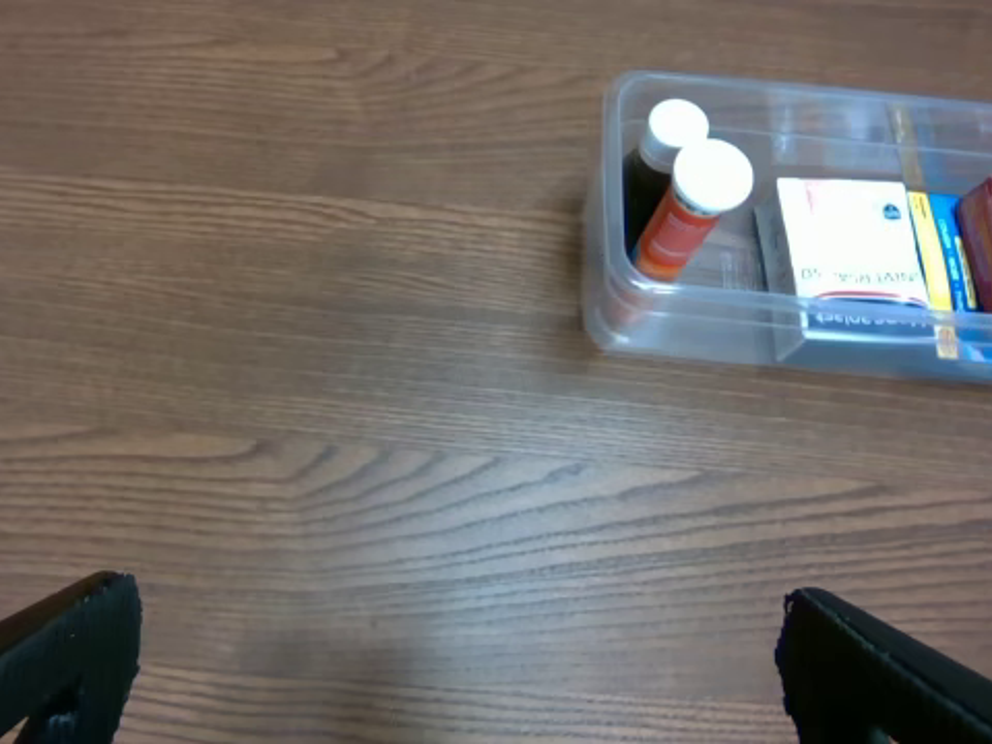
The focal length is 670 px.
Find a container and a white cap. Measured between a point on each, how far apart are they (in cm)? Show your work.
Container: pixel (815, 133), depth ≈ 37.9 cm
White cap: pixel (714, 168), depth ≈ 28.6 cm
Gap across the image ≈ 10.6 cm
Depth gap = 37.9 − 28.6 = 9.3 cm
Distance = √(gap across the image² + depth gap²) = √(10.6² + 9.3²) = 14.1 cm
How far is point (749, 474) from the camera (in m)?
0.387
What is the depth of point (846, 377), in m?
0.411
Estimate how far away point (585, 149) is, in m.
0.454
